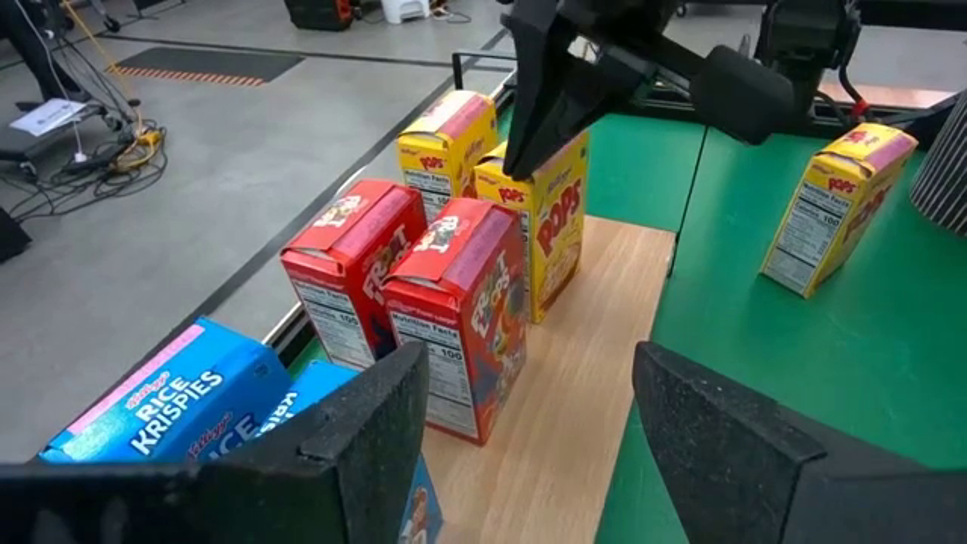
The lateral move that lines the hand up with the yellow carton at <851, 176> is 9.5 inches right.
The fingertips would draw level with the blue cereal box at <189, 407> after a forward move of 2.0 inches.
The lateral and vertical move bringing the gripper in line with the blue cereal box at <189, 407> is 4.6 inches left and 1.9 inches down.
For the fingertips to be even with the yellow carton at <851, 176>, the arm must advance 9.6 inches.
